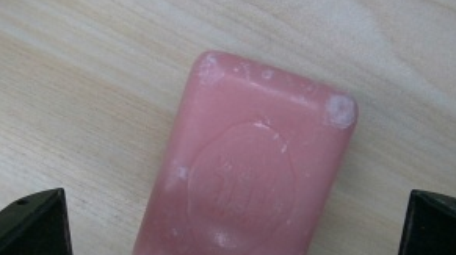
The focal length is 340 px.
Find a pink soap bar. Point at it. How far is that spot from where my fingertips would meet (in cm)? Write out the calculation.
Where the fingertips would meet: pixel (231, 204), depth ≈ 11.2 cm
Pink soap bar: pixel (264, 127), depth ≈ 10.0 cm
Ahead = object depth − fingertip depth = 10.0 − 11.2 = -1.2 cm
Right of the fingertips ≈ 0.9 cm
Down from the fingertips ≈ -2.4 cm
Straight-line distance = √(ahead² + right² + down²) = √((-1.2)² + 0.9² + (-2.4)²) = 2.8 cm
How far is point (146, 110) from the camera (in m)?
0.132
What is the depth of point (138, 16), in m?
0.129
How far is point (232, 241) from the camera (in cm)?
10.4
